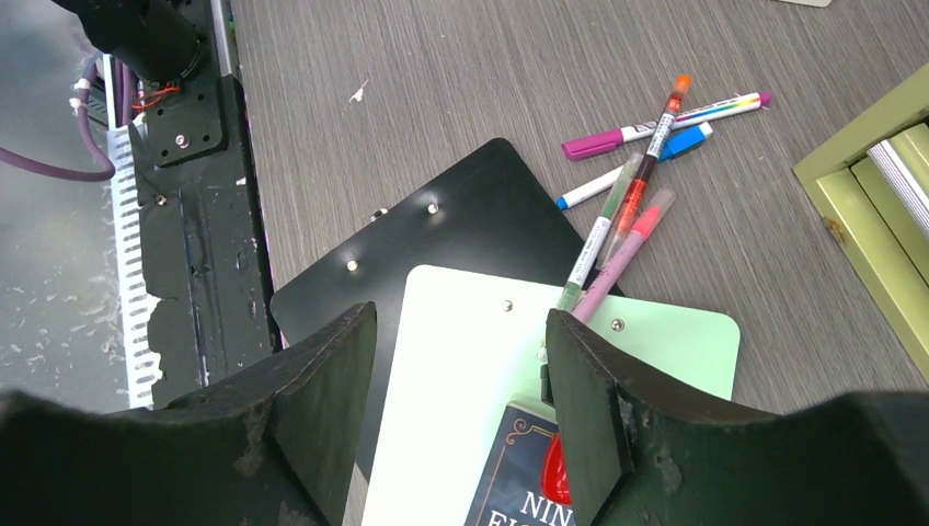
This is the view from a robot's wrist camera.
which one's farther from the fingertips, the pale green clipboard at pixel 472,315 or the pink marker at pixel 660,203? pink marker
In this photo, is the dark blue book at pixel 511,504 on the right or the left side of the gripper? right
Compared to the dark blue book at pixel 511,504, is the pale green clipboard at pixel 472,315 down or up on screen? up
